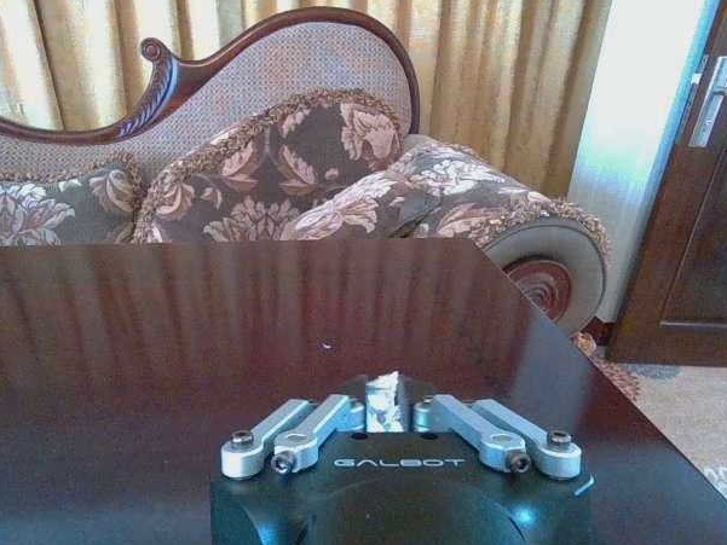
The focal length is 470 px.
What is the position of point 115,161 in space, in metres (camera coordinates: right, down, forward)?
(-0.697, -0.314, 1.325)

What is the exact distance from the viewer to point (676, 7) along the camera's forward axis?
1.405 m

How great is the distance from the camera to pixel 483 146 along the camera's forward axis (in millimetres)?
2207

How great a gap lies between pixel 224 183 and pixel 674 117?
1.330 m

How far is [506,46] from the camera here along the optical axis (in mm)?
2043

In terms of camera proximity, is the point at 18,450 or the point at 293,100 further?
the point at 293,100

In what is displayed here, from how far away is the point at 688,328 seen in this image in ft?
5.342

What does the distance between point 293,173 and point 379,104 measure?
30.8cm

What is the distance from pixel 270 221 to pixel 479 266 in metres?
0.947

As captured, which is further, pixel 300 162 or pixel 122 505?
pixel 300 162

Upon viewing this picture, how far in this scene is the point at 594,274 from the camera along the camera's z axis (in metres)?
0.894

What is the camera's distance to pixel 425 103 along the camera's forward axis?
6.837 feet

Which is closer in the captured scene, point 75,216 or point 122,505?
point 122,505

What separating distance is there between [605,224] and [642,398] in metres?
0.616

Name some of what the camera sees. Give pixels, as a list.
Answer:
- white paper wad [380, 399]

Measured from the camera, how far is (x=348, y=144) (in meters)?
1.289

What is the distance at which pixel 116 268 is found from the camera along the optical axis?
14.59 inches

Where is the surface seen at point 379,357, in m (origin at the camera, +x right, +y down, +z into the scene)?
(0.010, 0.052, 0.291)
